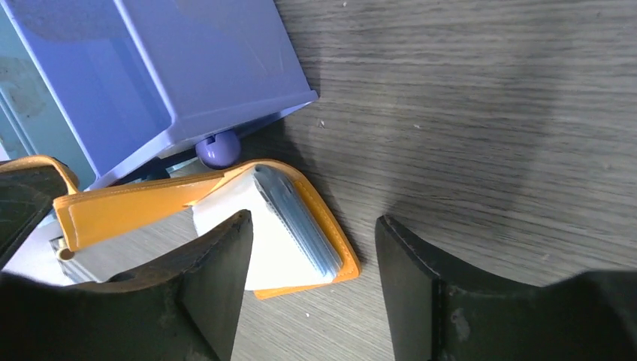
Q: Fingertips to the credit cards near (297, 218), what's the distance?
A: 0.4 in
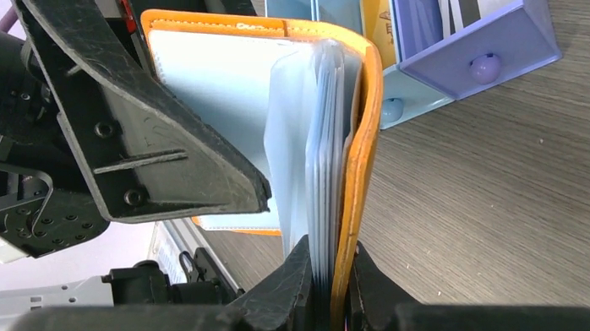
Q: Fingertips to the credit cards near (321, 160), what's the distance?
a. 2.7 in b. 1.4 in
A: a. 2.7 in
